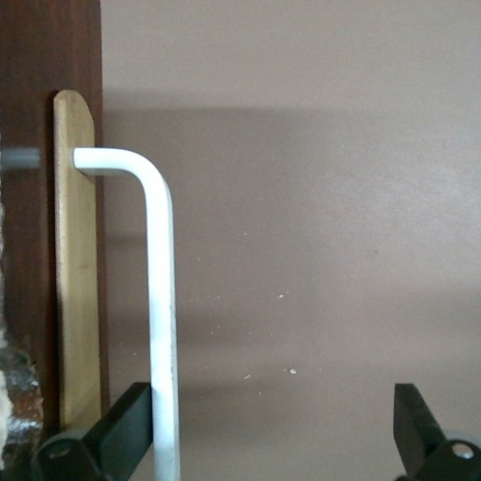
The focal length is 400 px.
Operator: What left-right and up-down translation of the end effector aligns it with the white handle, leaving depth alone in centimetres? Round it.
Robot: 6 centimetres to the left; 10 centimetres up
